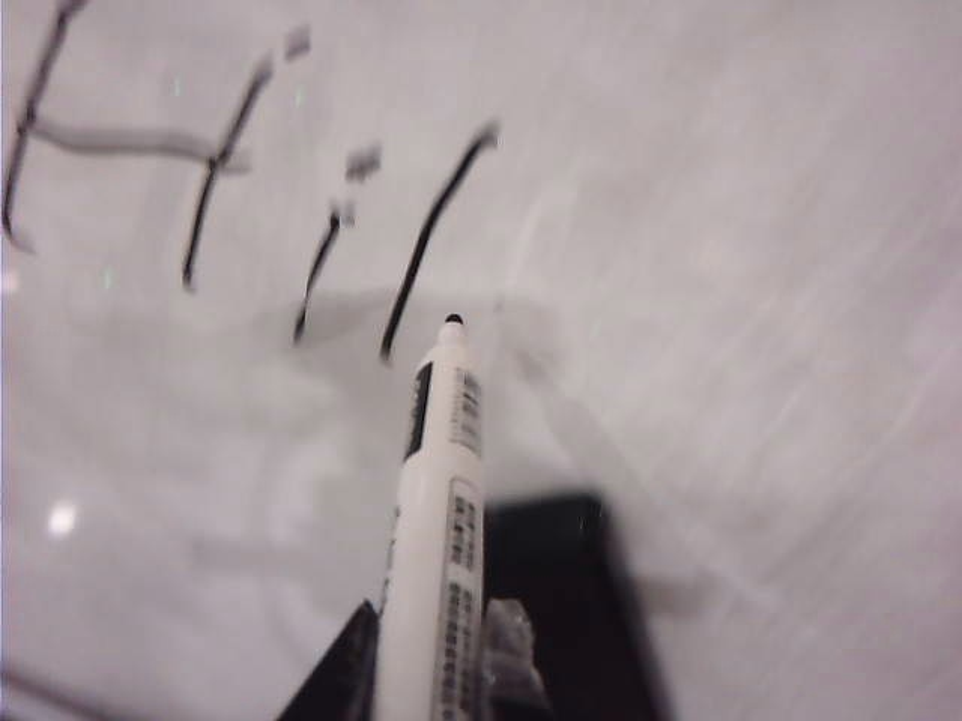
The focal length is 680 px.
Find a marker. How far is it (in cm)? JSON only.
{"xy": [429, 639], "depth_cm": 8.7}
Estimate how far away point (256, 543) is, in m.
0.255
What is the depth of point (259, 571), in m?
0.262
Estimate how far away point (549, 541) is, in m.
0.209
